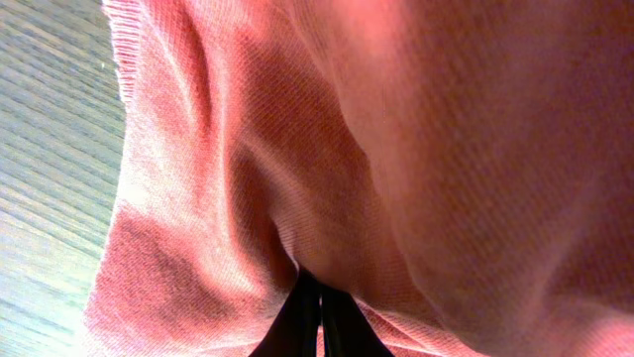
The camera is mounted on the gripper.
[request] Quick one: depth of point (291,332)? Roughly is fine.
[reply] approx. 6 cm
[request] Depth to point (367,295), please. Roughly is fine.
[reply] approx. 9 cm
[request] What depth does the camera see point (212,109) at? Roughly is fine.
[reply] approx. 8 cm
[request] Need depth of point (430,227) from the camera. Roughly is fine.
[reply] approx. 7 cm
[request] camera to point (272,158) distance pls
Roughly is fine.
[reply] approx. 8 cm
